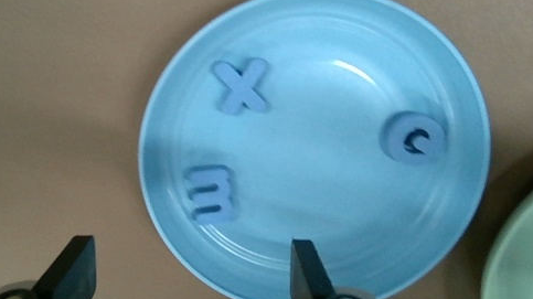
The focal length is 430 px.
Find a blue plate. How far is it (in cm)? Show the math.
Pixel: (318, 116)
Opposite edges: (140, 172), (488, 122)
Apparent size = sqrt((488 - 140)^2 + (172 - 122)^2) = 352 px
Actual size ≈ 19.4 cm
Distance = focal length * actual size / apparent size = 430 * 19.4 / 352 = 23.7 cm
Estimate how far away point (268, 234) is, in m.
0.28
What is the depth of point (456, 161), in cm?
24.8
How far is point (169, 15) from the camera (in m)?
0.25
